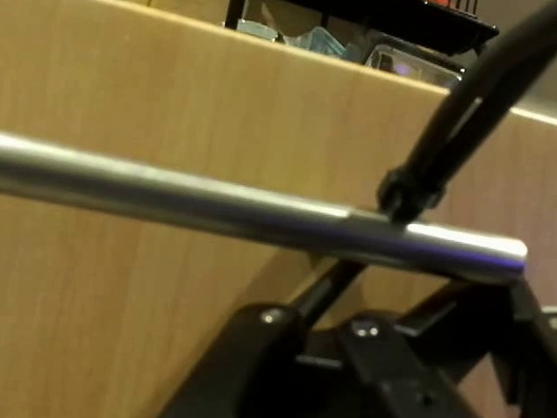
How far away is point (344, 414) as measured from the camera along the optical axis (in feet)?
0.343

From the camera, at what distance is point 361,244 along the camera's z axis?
12.9 cm

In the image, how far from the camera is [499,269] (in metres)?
0.132

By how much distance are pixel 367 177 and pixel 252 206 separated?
3.5 cm

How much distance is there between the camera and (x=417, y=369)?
0.106 metres

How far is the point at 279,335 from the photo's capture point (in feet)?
0.406

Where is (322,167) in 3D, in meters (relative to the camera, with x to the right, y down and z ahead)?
(0.010, -0.009, 0.149)

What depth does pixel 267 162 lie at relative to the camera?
14.8 cm

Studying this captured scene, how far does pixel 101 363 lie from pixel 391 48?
0.511 m

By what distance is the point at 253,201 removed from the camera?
12.7cm

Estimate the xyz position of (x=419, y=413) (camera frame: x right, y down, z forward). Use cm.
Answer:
(2.0, 2.9, 9.0)

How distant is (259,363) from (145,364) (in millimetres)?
51

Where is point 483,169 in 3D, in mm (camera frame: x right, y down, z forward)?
(52, -10, 162)

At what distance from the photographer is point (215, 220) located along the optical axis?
12.7 cm

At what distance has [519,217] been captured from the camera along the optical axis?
16.4 cm
